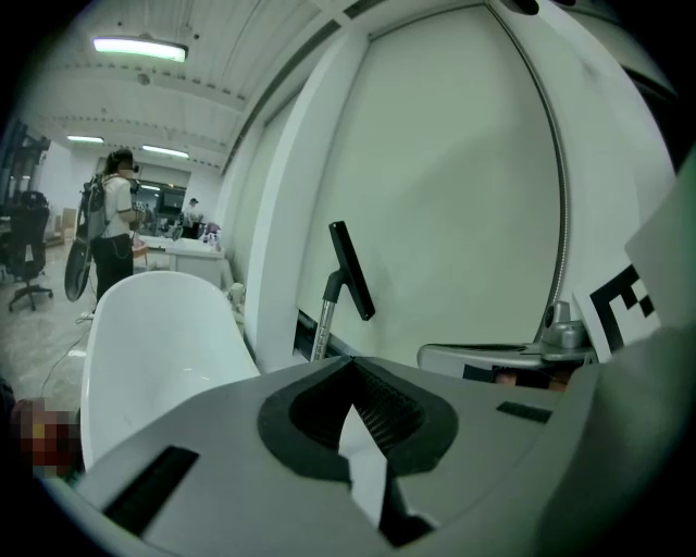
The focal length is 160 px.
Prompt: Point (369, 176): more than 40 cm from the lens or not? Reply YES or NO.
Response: YES

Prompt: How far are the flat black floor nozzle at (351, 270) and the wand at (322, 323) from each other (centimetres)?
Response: About 14.7 cm

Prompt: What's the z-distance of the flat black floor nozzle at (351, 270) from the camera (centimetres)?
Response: About 40.0 cm

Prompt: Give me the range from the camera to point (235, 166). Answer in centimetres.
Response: About 176.7 cm

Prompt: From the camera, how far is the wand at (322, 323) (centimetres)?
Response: About 38.0 cm

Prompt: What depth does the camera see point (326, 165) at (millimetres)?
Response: About 649 mm

